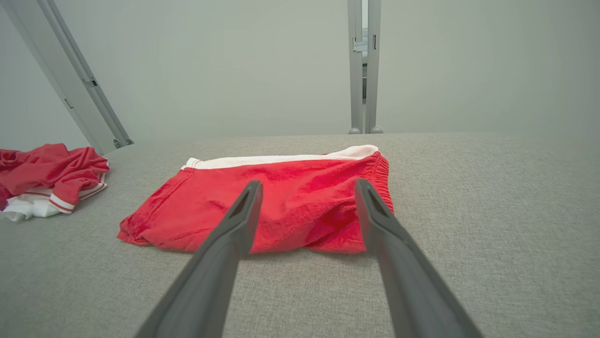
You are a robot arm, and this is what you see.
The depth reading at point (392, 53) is 0.615 metres.
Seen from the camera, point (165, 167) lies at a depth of 0.419 metres.
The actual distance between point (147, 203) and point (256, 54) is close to 0.552 metres.
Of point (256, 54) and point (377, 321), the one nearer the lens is point (377, 321).
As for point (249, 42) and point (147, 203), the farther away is point (249, 42).
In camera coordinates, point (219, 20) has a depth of 0.659 metres.
